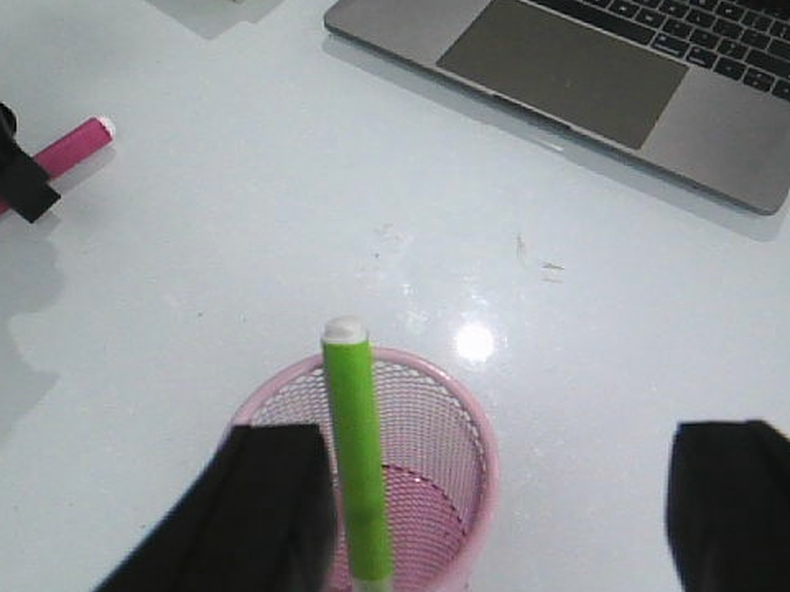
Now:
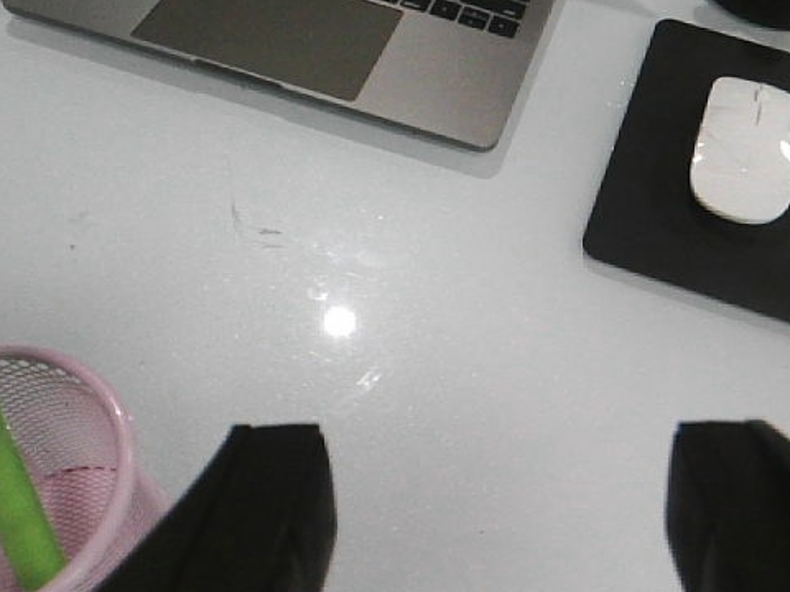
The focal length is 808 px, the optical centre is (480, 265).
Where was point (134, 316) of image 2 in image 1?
[428, 328]
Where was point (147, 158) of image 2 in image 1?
[443, 181]
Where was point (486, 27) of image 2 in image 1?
[770, 89]
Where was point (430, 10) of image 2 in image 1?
[715, 68]
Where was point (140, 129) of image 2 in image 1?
[437, 152]
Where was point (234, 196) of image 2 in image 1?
[520, 227]
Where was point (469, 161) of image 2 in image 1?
[748, 223]
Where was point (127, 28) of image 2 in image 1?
[432, 57]
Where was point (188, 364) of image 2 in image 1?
[476, 382]
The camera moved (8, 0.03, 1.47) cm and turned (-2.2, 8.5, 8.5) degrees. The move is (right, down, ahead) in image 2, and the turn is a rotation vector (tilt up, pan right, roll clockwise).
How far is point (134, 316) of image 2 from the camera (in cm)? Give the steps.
In image 1: (428, 328)
Lens distortion: small
With the camera's turn undone = (428, 328) rotated by (2.2, -8.5, -8.5) degrees = (314, 314)
Shift in x = 314 - 134 = 180 px
Pixels from centre = 314 - 480 = -166 px
Depth = (focal length * move right - pixels from centre * move ahead) / shift = (808 * 8 - (-166) * 1.47) / 180 = (6464 - (-244.02)) / 180 = 6708.02 / 180 = 37.3 cm
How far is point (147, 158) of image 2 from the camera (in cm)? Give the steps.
In image 1: (443, 181)
Lens distortion: small
With the camera's turn undone = (443, 181) rotated by (2.2, -8.5, -8.5) degrees = (306, 163)
Shift in x = 306 - 147 = 159 px
Pixels from centre = 306 - 480 = -174 px
Depth = (focal length * move right - pixels from centre * move ahead) / shift = (808 * 8 - (-174) * 1.47) / 159 = (6464 - (-255.78)) / 159 = 6719.78 / 159 = 42.3 cm
